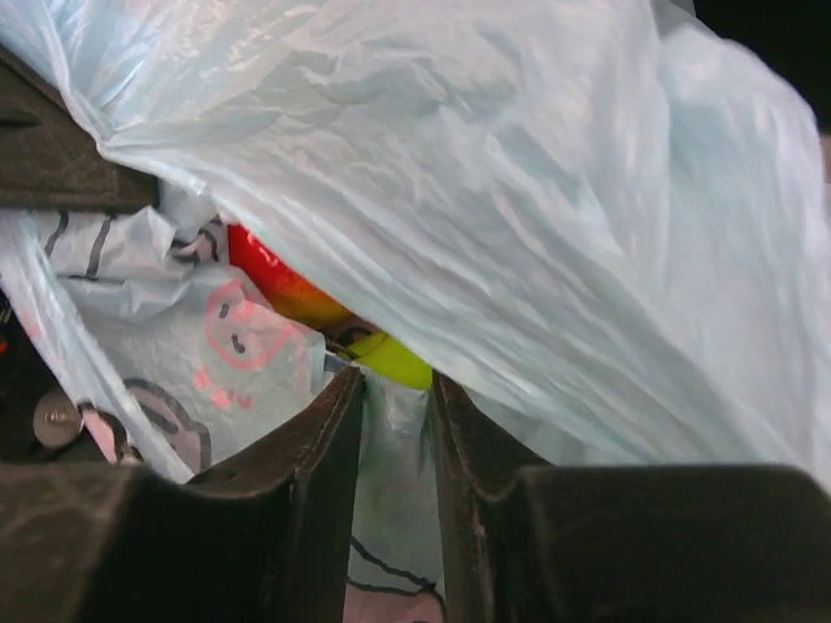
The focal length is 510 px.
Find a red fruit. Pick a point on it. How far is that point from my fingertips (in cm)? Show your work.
Where the fingertips would meet: pixel (398, 381), depth ≈ 14.9 cm
Red fruit: pixel (295, 299), depth ≈ 15.2 cm
Forward = object depth - fingertip depth = 15.2 - 14.9 = 0.3 cm
Right of the fingertips ≈ -3.1 cm
Down from the fingertips ≈ -2.4 cm
Straight-line distance = sqrt(forward^2 + right^2 + down^2) = sqrt(0.3^2 + (-3.1)^2 + (-2.4)^2) = 3.9 cm
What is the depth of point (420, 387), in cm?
14.4
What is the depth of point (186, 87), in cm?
13.9
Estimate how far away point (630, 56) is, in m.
0.136
